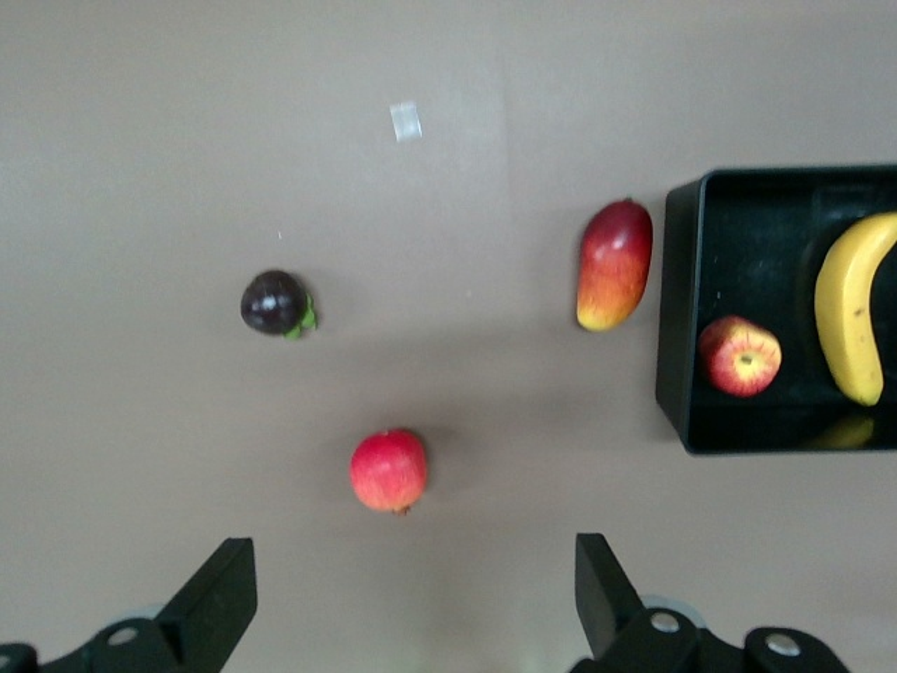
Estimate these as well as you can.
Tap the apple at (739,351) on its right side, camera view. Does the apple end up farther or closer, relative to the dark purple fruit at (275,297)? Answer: closer
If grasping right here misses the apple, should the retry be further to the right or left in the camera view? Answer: right
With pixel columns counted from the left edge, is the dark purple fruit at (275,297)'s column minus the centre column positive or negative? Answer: negative
